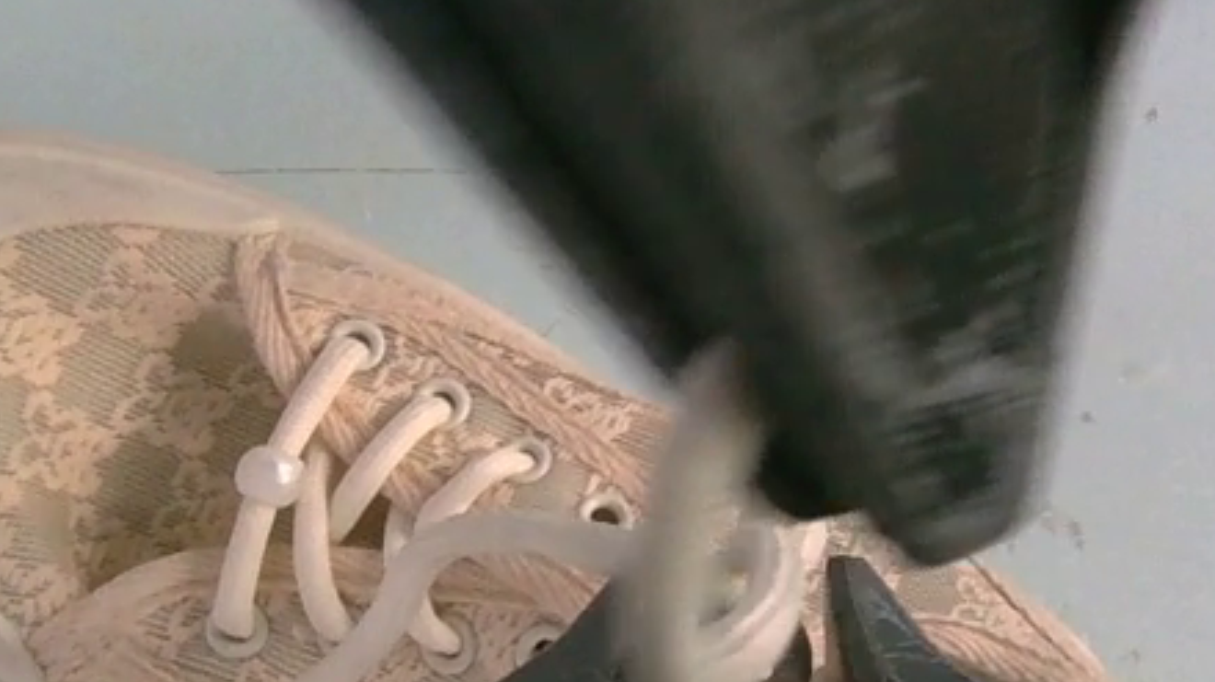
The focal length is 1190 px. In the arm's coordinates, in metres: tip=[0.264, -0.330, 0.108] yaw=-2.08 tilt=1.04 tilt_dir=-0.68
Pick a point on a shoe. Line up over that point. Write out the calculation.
Shoe: at (34, 321)
Spot straight below the gripper: (614, 583)
Error right in the picture ≈ -0.096 m
Error up in the picture ≈ 0.038 m
Picture right, in the arm's axes = (cos(yaw), sin(yaw)) = (cos(-2.08), sin(-2.08)) = (-0.487, -0.873)
Picture up, in the arm's axes = (-sin(yaw), cos(yaw)) = (0.873, -0.487)
Move = error right × picture right + error up × picture up = -0.096 × (-0.487, -0.873) + 0.038 × (0.873, -0.487) = (0.080, 0.065) m
New position = tip + move = (0.264, -0.330) + (0.080, 0.065) = (0.344, -0.265) m
Length of the move = √(0.080² + 0.065²) = 0.103 m
Lined up to begin with (within 0.02 m)? 0.103 ≥ 0.02, so no
